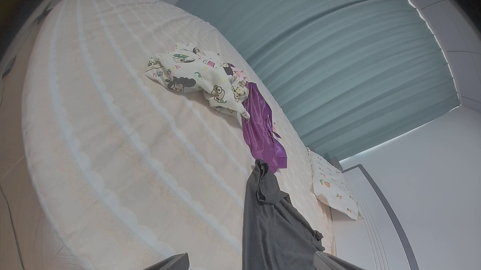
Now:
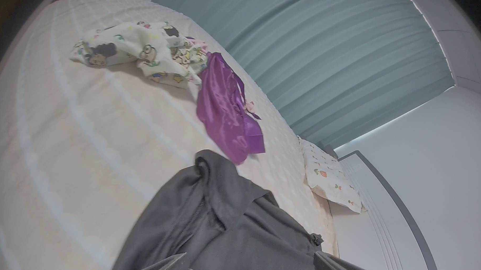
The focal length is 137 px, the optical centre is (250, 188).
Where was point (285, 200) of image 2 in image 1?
[296, 203]
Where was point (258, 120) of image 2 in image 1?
[279, 139]
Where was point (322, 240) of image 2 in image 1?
[322, 236]
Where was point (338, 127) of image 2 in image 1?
[345, 141]
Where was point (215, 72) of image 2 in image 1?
[254, 103]
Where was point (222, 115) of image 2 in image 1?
[262, 141]
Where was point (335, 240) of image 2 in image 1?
[333, 241]
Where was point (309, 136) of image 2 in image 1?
[316, 148]
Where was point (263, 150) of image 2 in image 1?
[285, 167]
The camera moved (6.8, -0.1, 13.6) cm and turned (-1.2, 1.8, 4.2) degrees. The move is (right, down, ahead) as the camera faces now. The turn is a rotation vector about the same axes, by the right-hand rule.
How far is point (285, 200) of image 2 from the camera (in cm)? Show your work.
Match in image 1: (296, 203)
Lens distortion: small
With the camera's turn undone = (296, 203) rotated by (1.2, -1.8, -4.2) degrees = (292, 197)
Parallax in x = 292 - 285 = 7 px, too small to triangulate
Estimated depth: about 38.3 cm
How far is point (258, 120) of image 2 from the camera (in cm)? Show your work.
Match in image 1: (279, 139)
Lens distortion: too large to triangulate
Estimated depth: about 50.9 cm
